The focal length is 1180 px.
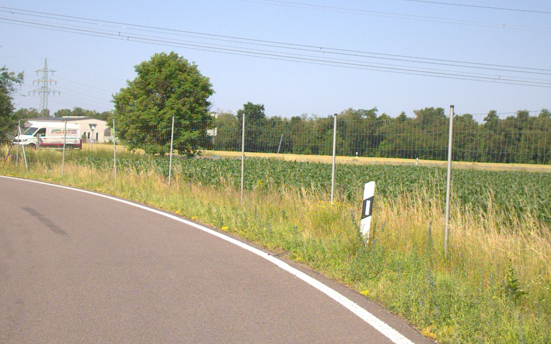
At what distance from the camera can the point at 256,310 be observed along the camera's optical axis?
35.2 ft

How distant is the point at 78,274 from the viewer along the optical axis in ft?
44.9

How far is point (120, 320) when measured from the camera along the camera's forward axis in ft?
33.6

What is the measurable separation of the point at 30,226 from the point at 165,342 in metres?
11.6

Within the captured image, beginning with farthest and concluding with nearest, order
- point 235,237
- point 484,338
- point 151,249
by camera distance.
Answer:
1. point 235,237
2. point 151,249
3. point 484,338

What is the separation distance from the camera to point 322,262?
1432cm

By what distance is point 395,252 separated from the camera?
14.8 m

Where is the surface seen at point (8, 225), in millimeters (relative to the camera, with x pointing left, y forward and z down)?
(4655, 20568, 930)

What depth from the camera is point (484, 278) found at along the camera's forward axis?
488 inches

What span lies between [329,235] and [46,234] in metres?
4.60

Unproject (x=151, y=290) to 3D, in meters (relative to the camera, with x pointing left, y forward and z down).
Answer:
(1.30, 12.35, 1.22)

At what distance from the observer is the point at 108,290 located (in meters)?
12.2

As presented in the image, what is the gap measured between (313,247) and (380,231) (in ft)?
3.63

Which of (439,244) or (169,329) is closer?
(169,329)

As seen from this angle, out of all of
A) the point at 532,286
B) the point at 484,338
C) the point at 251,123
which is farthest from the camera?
the point at 251,123

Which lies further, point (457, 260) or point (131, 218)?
point (131, 218)

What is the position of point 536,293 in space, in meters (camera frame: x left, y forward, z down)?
(-2.45, 11.19, 1.13)

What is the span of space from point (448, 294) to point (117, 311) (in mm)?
3181

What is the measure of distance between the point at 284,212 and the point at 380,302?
385 inches

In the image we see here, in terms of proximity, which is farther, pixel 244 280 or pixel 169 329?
pixel 244 280

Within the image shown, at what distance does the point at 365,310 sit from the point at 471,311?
3.84 ft

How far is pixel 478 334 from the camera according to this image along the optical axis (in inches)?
347

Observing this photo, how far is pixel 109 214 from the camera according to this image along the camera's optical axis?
23100mm
